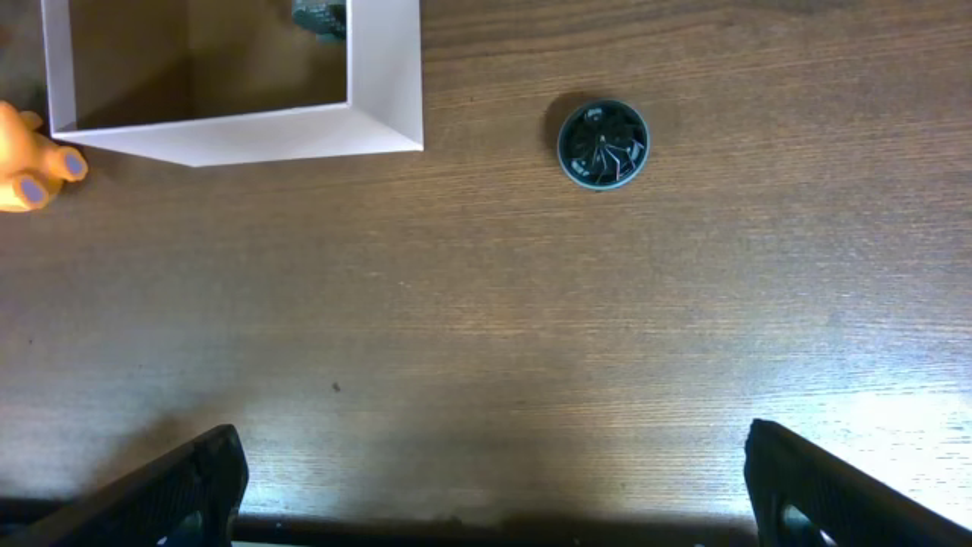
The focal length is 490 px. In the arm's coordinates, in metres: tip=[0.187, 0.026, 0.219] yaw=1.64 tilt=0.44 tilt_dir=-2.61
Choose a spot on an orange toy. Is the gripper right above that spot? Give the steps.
Orange toy: pixel (41, 164)
Going straight down, the gripper lands at: (556, 314)
Error right in the image ≈ -0.380 m
Error up in the image ≈ 0.103 m
Image right, in the arm's axes = (cos(yaw), sin(yaw)) = (cos(1.64), sin(1.64)) = (-0.069, 0.998)
Image up, in the arm's axes = (-sin(yaw), cos(yaw)) = (-0.998, -0.069)
Move = error right * image right + error up * image up = -0.380 * (-0.069, 0.998) + 0.103 * (-0.998, -0.069) = (-0.077, -0.386) m
Target = tip + move = (0.187, 0.026) + (-0.077, -0.386) = (0.110, -0.360) m
Length of the move = sqrt((-0.077)^2 + (-0.386)^2) = 0.394 m
Lined up (within 0.02 m)? 0.394 >= 0.02, so no
